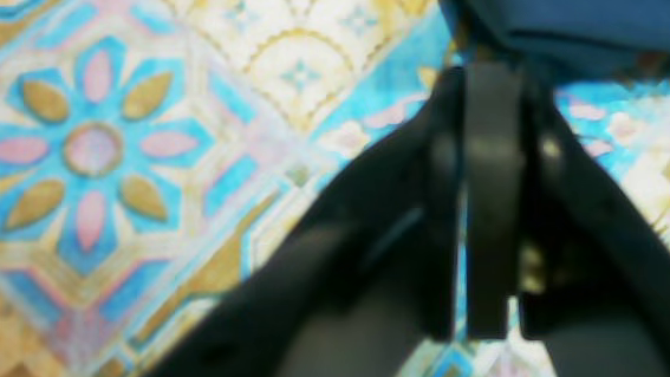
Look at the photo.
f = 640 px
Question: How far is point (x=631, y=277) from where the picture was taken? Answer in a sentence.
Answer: It's 6.7 centimeters away.

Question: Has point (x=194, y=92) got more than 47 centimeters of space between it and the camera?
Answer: no

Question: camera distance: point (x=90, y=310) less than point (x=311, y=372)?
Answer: no

